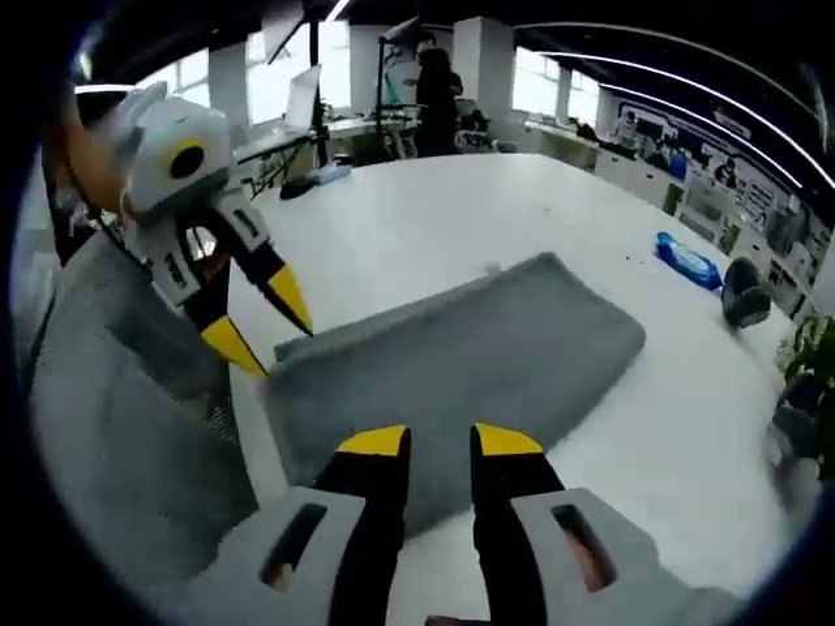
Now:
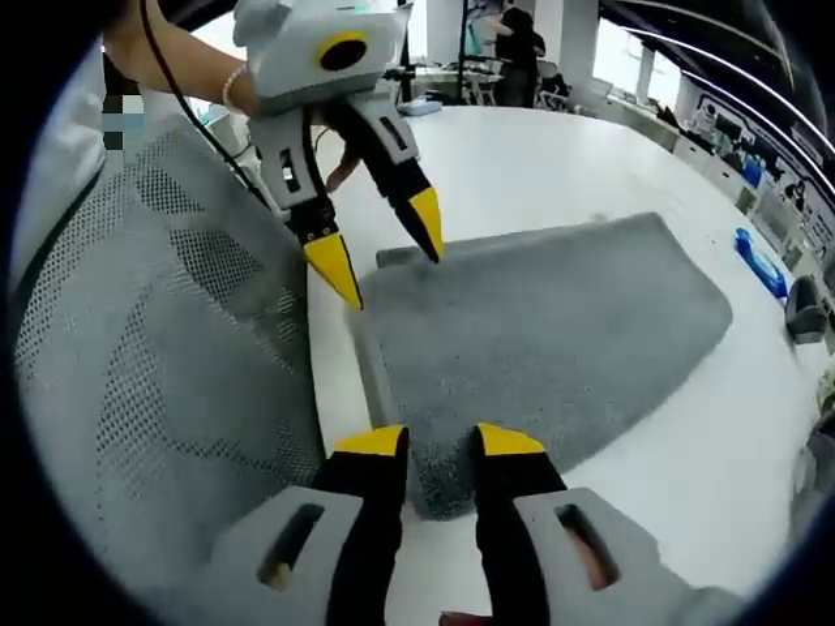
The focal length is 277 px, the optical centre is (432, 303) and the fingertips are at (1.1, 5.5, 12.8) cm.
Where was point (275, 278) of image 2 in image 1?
[201, 369]
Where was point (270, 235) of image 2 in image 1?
[183, 329]
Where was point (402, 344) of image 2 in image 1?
[306, 425]
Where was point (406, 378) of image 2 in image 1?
[304, 452]
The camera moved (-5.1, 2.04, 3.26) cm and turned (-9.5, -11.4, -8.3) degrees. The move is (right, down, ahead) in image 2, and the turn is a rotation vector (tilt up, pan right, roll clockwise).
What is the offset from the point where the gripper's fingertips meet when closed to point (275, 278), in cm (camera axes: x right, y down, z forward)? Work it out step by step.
Match in image 1: (201, 369)
Lens distortion: too large to triangulate
Depth by eye ≈ 19.6 cm
Right of the camera ≈ -12.6 cm
Down from the camera ≈ -2.0 cm
Offset = (right, down, depth) − fingertips = (-12.6, -2.0, 19.6) − (1.1, 5.5, 12.8) = (-13.7, -7.5, 6.8) cm
Would the fingertips close on that exact spot? no
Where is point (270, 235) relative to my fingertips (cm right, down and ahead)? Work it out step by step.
Match in image 1: (183, 329)
Lens distortion: too large to triangulate
Depth by eye ≈ 21.1 cm
Right of the camera ≈ -14.5 cm
Down from the camera ≈ -6.1 cm
Offset = (right, down, depth) − fingertips = (-14.5, -6.1, 21.1) − (1.1, 5.5, 12.8) = (-15.6, -11.6, 8.3) cm
Would the fingertips close on that exact spot? no
